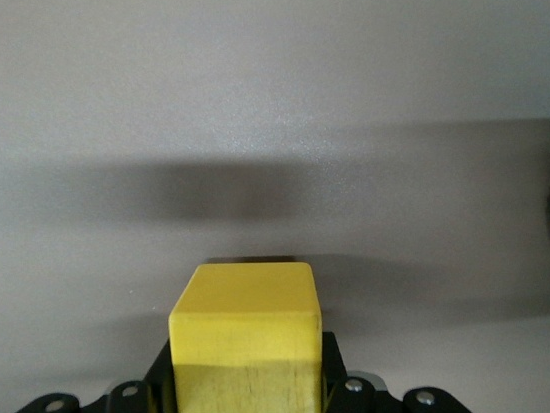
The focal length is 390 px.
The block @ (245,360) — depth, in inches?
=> I'd estimate 4.8 in.
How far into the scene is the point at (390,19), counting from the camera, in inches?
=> 7.1 in, roughly.
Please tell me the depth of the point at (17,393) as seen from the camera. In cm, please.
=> Somewhere near 18.7 cm.
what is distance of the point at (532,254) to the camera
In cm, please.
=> Looks like 19.1 cm.
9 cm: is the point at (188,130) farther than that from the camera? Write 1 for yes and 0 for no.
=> 1
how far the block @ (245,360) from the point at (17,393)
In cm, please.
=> I'd say 14.0 cm.
